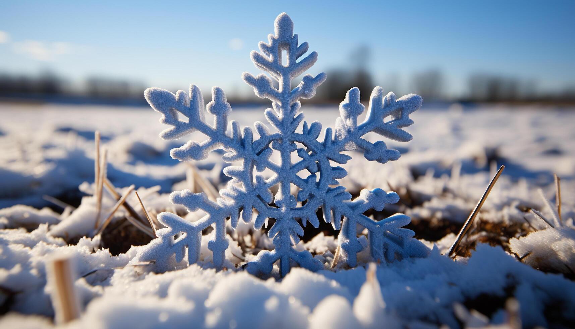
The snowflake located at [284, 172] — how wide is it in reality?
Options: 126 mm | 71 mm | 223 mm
126 mm

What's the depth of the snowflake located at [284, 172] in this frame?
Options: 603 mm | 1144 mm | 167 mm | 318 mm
167 mm

